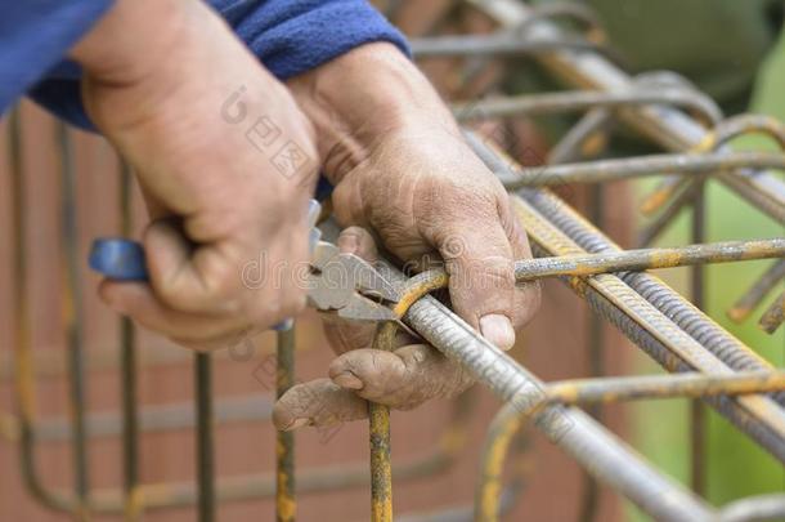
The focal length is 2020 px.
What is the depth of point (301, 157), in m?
0.96
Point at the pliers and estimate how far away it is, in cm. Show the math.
Pixel: (323, 277)
Edge pixels: (92, 251), (398, 293)
Size in pixels = √((398 - 92)² + (293 - 251)²) = 309 px
True size ≈ 16.0 cm
Depth = focal length × true size / size in pixels = 2020 × 16.0 / 309 = 104.6 cm
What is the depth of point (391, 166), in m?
1.14
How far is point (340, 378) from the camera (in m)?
1.03
